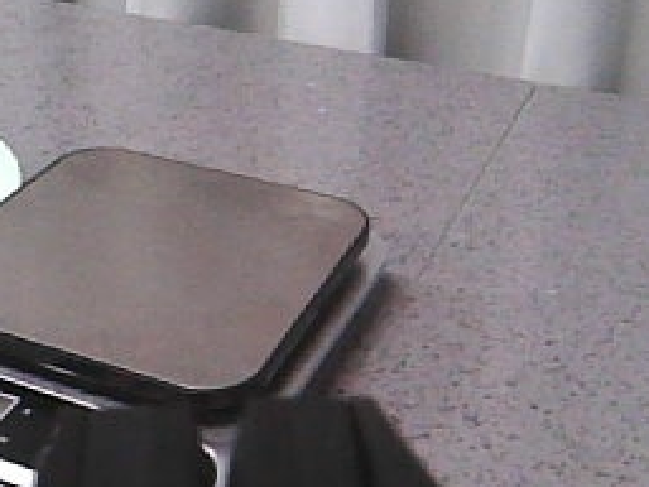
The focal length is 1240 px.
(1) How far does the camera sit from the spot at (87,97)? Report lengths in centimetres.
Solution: 66.8 cm
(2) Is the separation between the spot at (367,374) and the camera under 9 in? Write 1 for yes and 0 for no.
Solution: 0
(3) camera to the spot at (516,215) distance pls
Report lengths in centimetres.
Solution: 58.3 cm
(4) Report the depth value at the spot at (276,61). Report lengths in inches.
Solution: 28.8 in
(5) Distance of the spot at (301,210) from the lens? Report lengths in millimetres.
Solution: 493 mm
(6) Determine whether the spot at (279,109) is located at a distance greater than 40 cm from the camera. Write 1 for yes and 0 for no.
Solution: 1
